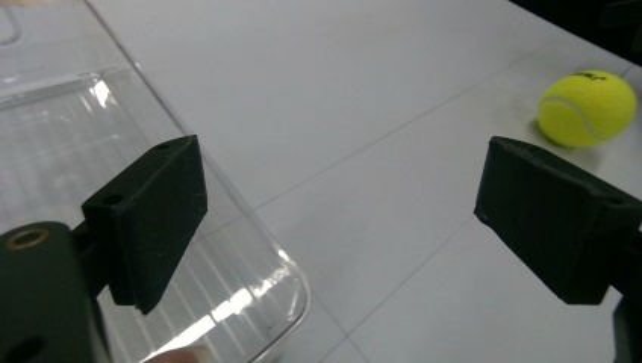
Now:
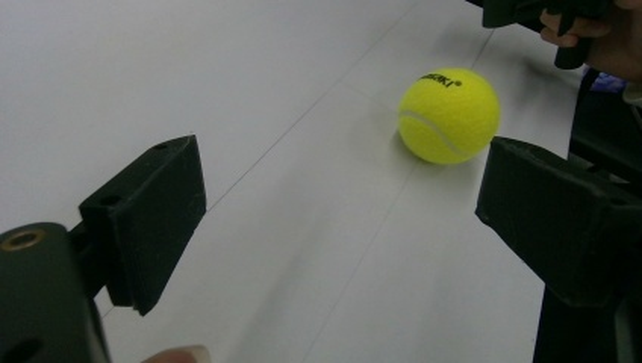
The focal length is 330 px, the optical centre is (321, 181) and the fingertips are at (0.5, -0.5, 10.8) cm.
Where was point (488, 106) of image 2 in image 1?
[626, 98]
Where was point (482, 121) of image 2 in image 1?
[619, 108]
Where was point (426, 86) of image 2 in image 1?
[572, 80]
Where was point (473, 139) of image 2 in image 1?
[609, 122]
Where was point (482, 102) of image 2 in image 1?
[622, 93]
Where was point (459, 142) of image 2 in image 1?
[596, 122]
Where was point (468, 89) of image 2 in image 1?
[611, 83]
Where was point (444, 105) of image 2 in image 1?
[588, 91]
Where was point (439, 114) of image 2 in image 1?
[582, 98]
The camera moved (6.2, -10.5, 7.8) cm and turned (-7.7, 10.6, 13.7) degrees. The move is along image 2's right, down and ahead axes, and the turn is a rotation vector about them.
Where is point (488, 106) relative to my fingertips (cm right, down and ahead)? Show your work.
Match in image 1: (626, 98)
Lens distortion: small
Corrected for the turn = (626, 98) rotated by (7.7, -10.6, -13.7) degrees = (512, 5)
Disparity in y = 5 - 106 = -101 px
Pixels from centre = 5 - 181 = -176 px
Depth = (focal length × move down - pixels from centre × move ahead) / disparity = (330 × (-10.5) - (-176) × 7.8) / (-101) = (-3465 - (-1372.8)) / (-101) = -2092.2 / (-101) = 20.7 cm
Right of the camera ≈ 10.6 cm
Down from the camera ≈ -4.8 cm
Offset = (right, down, depth) - fingertips = (10.6, -4.8, 20.7) - (0.5, -0.5, 10.8) = (10.1, -4.3, 9.9) cm
Between the fingers? no
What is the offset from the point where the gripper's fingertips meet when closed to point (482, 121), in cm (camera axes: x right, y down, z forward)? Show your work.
Match in image 1: (619, 108)
Lens distortion: small
Corrected for the turn = (619, 108) rotated by (7.7, -10.6, -13.7) degrees = (507, 16)
Disparity in y = 16 - 121 = -105 px
Pixels from centre = 16 - 181 = -165 px
Depth = (focal length × move down - pixels from centre × move ahead) / disparity = (330 × (-10.5) - (-165) × 7.8) / (-105) = (-3465 - (-1287)) / (-105) = -2178 / (-105) = 20.7 cm
Right of the camera = (x - centre x) × depth / focal length = (482 - 321) × 20.7 / 330 = 10.1 cm
Down from the camera = (y - centre y) × depth / focal length = (121 - 181) × 20.7 / 330 = -3.8 cm
Offset = (right, down, depth) - fingertips = (10.1, -3.8, 20.7) - (0.5, -0.5, 10.8) = (9.6, -3.3, 9.9) cm
Between the fingers? no
